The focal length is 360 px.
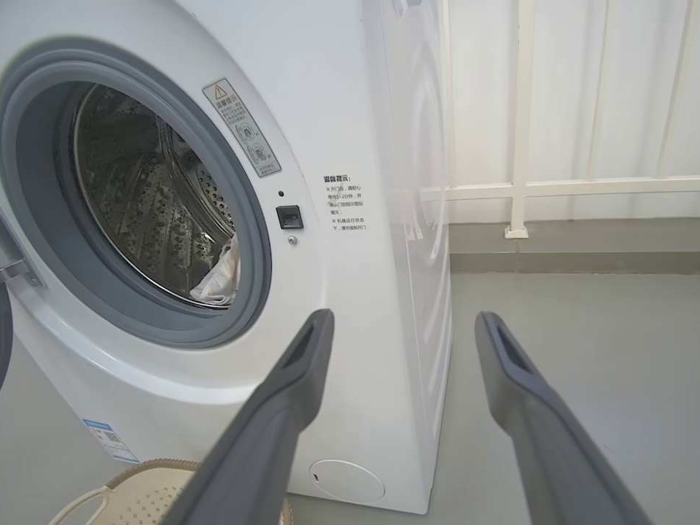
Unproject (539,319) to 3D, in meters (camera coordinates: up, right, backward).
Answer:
(-0.138, 0.454, -0.806)

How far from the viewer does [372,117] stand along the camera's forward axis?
24.2 centimetres

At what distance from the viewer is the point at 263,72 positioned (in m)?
0.25

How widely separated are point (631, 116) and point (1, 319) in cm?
128.3

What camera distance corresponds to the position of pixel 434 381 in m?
0.46

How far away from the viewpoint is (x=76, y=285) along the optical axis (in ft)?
1.49

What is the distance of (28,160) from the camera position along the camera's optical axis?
0.39 metres

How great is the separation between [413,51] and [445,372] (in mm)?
489

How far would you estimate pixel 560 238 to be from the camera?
100.4 centimetres

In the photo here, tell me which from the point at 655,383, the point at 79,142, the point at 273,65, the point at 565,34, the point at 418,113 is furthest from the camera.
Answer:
the point at 565,34

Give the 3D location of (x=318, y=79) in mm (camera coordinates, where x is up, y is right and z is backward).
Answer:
(121, -20, -238)

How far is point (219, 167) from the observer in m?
0.31

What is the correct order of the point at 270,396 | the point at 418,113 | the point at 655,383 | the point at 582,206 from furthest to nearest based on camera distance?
the point at 582,206, the point at 655,383, the point at 418,113, the point at 270,396

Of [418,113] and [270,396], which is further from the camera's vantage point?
[418,113]

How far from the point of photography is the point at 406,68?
0.30 meters

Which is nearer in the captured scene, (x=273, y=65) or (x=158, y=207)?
(x=273, y=65)

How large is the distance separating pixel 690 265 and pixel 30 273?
4.485 ft

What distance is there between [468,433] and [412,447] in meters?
0.23

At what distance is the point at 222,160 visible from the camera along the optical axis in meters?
0.30

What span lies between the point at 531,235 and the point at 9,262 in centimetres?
112.4

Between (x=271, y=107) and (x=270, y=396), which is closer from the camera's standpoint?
(x=270, y=396)

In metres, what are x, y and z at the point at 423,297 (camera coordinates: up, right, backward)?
(-0.039, 0.080, -0.384)

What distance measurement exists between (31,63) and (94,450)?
67.3 centimetres
